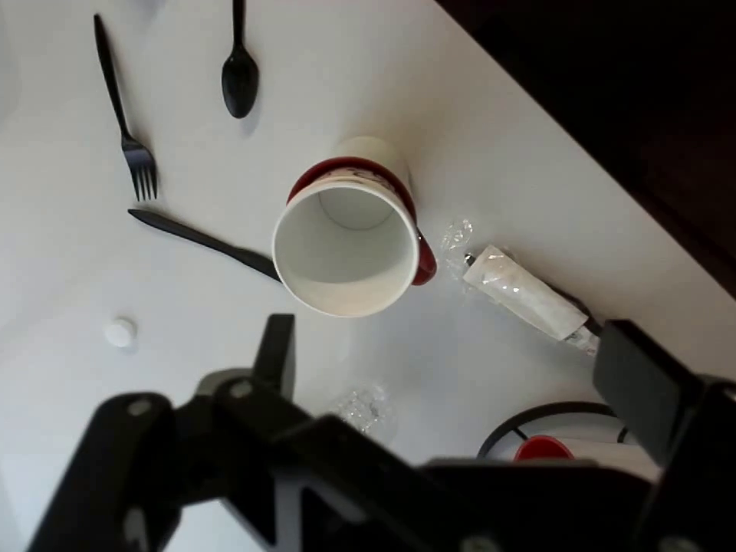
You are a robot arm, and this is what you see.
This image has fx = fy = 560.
- distance from camera to the surface at (389, 257): 0.398 m
- the surface at (59, 472) or the surface at (390, 311) farther away: The surface at (59, 472)
- Euclidean the surface at (389, 257)–the surface at (478, 355): 0.180 m
- the surface at (390, 311) ↔ the surface at (227, 527) distance: 0.365 m
- range to the surface at (176, 383): 0.578 m
- camera-to-surface at (215, 298) distance: 0.528 m
- depth at the surface at (227, 527): 0.670 m
